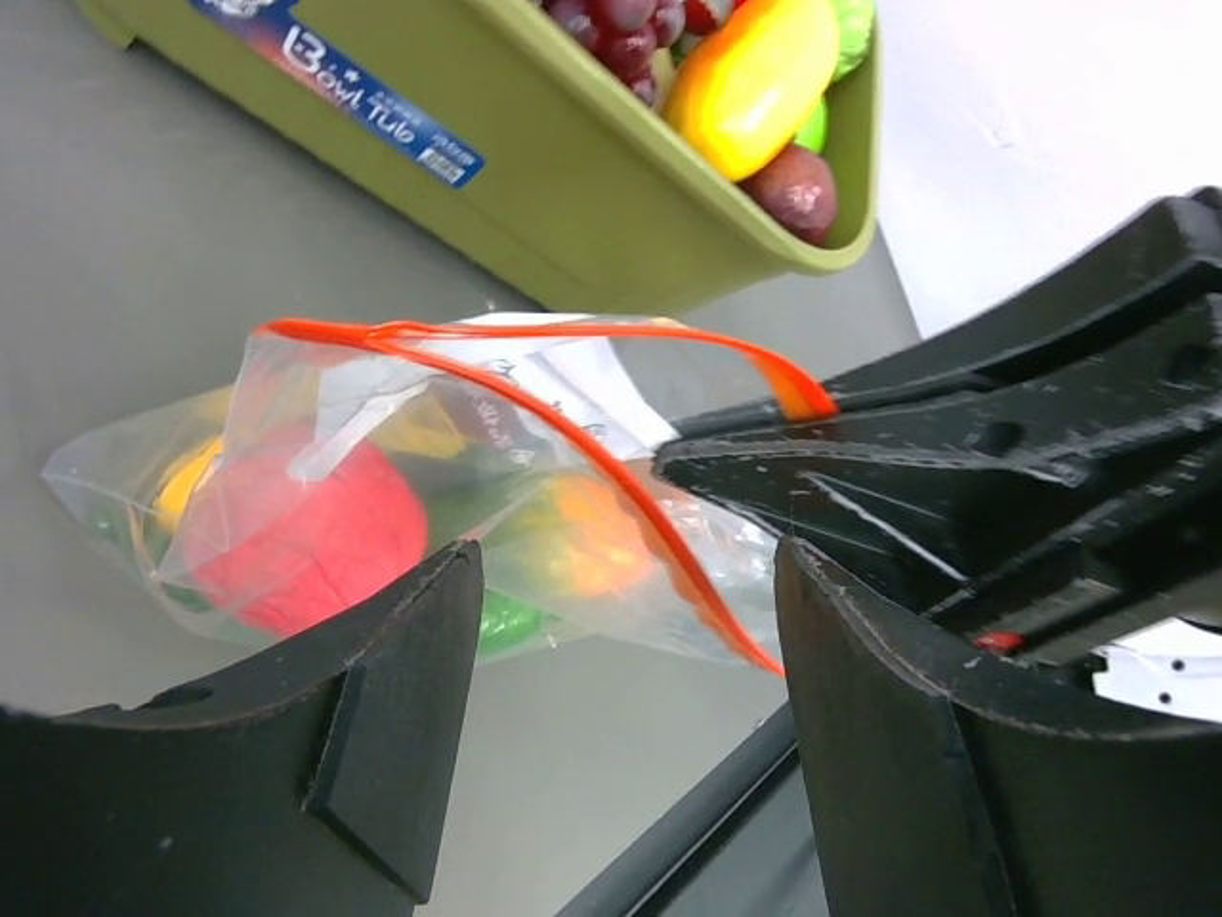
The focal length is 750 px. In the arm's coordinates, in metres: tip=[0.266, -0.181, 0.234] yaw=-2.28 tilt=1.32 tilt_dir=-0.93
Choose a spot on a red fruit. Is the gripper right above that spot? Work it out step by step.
Red fruit: pixel (625, 56)
Going straight down, the gripper lands at: (290, 654)
Offset right in the picture ≈ 0.032 m
Offset up in the picture ≈ 0.195 m
Picture right, in the arm's axes = (cos(yaw), sin(yaw)) = (cos(-2.28), sin(-2.28)) = (-0.651, -0.759)
Picture up, in the arm's axes = (-sin(yaw), cos(yaw)) = (0.759, -0.651)
Move = offset right × picture right + offset up × picture up = 0.032 × (-0.651, -0.759) + 0.195 × (0.759, -0.651) = (0.127, -0.151) m
Target = tip + move = (0.266, -0.181) + (0.127, -0.151) = (0.393, -0.332) m
Length of the move = √(0.127² + (-0.151)²) = 0.197 m
Lined up (within 0.02 m)? 0.197 ≥ 0.02, so no
